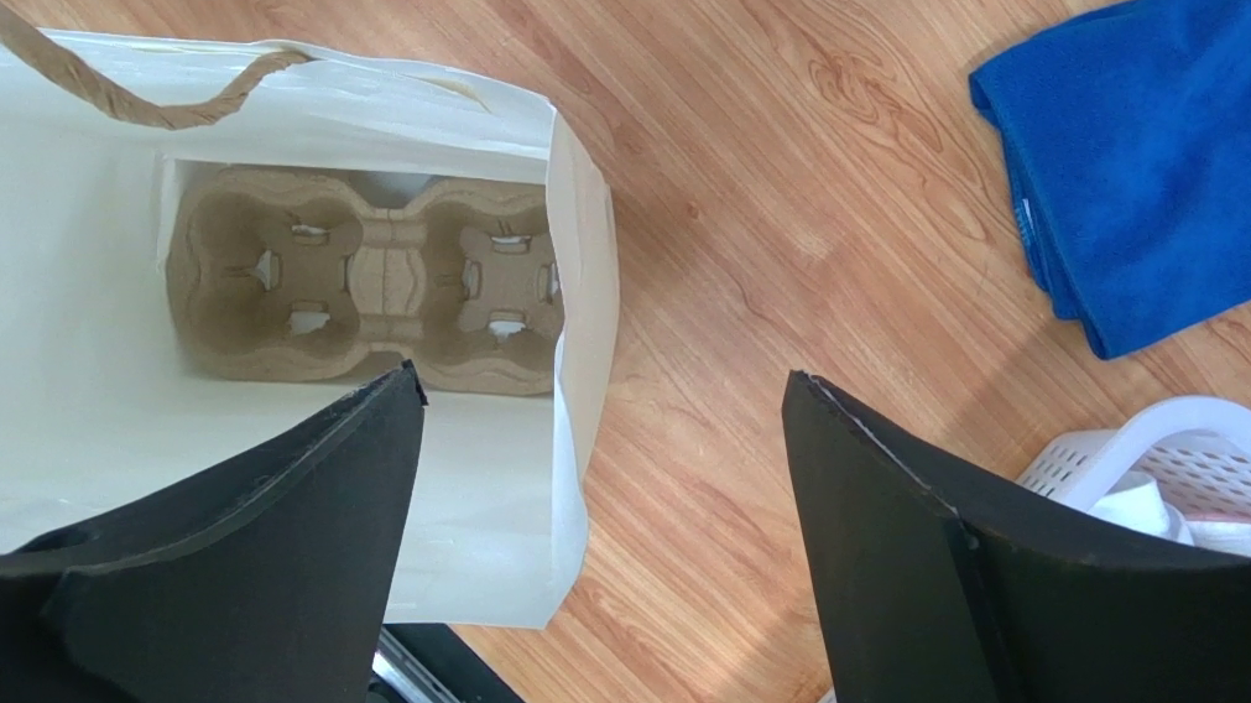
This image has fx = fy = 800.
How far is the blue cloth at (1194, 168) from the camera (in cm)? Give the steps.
Physical size ≈ 16.2 cm
Endpoints: (1125, 1), (1249, 301)
Size in pixels = √((1249 - 1125)² + (301 - 1)²) = 325 px
Distance = focal length × physical size / size in pixels = 800 × 16.2 / 325 = 39.9 cm
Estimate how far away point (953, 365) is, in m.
0.430
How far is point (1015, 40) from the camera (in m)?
0.412
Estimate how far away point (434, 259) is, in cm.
42.6
